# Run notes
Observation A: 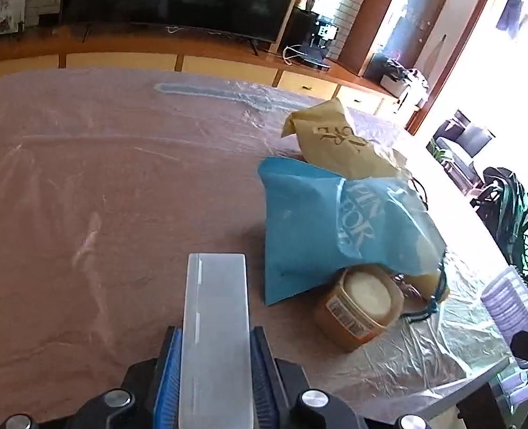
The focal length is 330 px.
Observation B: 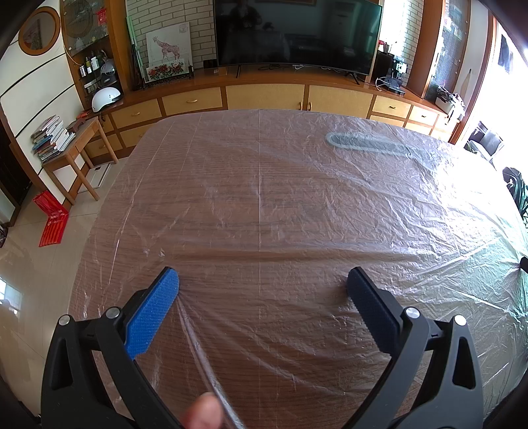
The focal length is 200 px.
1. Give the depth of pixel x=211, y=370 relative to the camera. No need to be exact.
8 cm
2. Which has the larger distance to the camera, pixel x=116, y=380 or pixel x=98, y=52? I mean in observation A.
Pixel x=98, y=52
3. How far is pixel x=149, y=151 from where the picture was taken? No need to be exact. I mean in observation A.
26 cm
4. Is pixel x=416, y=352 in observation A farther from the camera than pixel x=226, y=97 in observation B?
No
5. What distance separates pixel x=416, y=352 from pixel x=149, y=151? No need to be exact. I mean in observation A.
27 cm
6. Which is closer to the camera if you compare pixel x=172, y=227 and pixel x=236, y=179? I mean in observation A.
Pixel x=172, y=227
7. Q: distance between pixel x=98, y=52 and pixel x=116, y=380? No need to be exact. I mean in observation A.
156 cm
